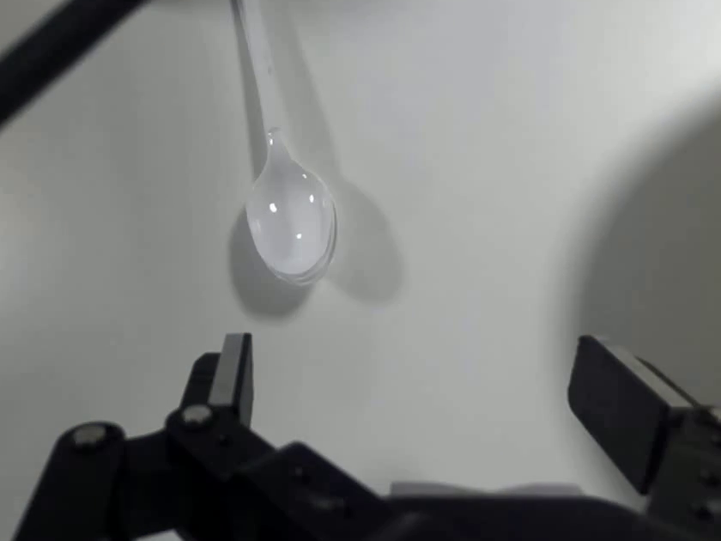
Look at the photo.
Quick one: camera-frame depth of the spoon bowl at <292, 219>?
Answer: 27.6cm.
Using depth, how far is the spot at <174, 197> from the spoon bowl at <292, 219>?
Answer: That's roughly 6.7cm.
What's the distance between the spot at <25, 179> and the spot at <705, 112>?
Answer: Estimated: 31.8cm.
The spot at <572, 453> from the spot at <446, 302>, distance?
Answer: Looks like 7.8cm.
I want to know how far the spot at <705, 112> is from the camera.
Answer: I'd say 27.3cm.
